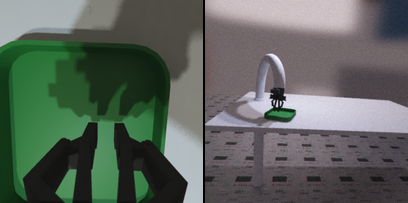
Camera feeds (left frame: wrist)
In three-dimensional space, how far apart are the point at (15, 55) and the tray @ (63, 105) in metres?
0.070 m

Give the depth of the tray @ (63, 105) relative to the camera. Report lengths in metres.
0.154 m

Could you estimate how far the point at (88, 10) is from the camera in metres?
0.144 m

Say how far the point at (88, 10) is from the point at (94, 107). Report lengths in metres.
0.103 m

